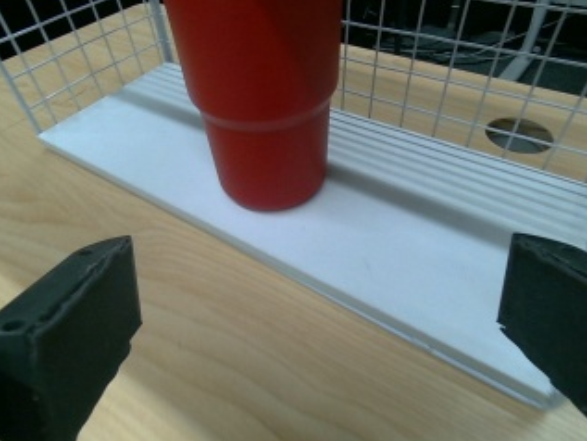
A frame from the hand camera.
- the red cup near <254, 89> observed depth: 20.2 centimetres
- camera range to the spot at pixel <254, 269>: 24.7 centimetres
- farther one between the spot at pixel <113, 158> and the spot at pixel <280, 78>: the spot at pixel <113, 158>
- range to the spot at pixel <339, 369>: 20.0 centimetres
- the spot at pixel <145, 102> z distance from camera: 39.2 centimetres
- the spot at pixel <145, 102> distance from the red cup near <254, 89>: 23.4 centimetres
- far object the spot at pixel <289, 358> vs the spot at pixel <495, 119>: the spot at pixel <495, 119>
